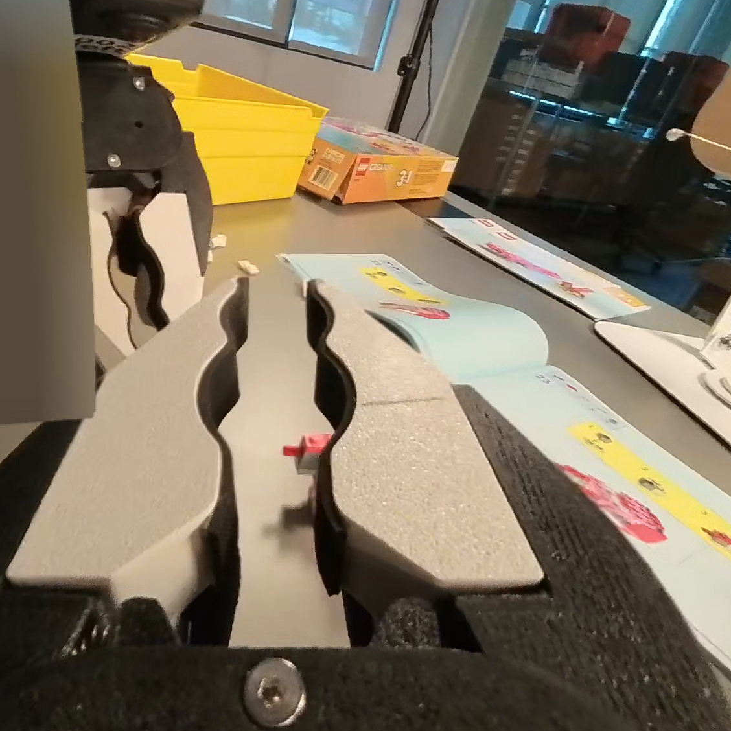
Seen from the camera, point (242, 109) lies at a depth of 0.440 meters.
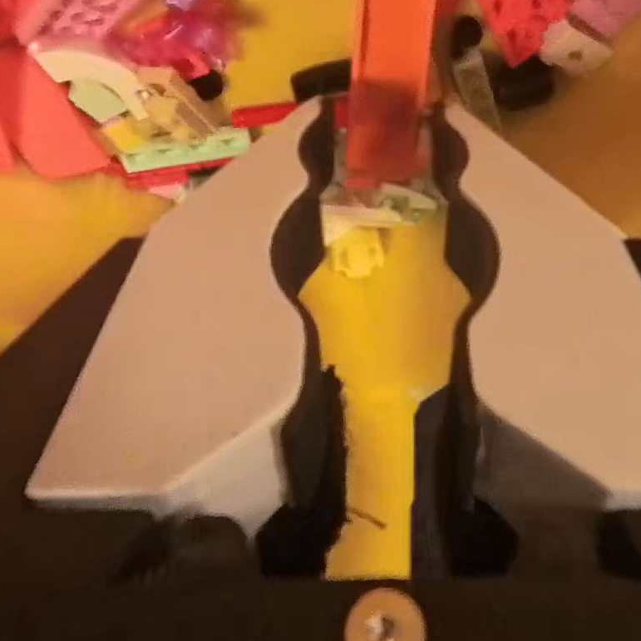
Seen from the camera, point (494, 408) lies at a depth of 0.073 meters.
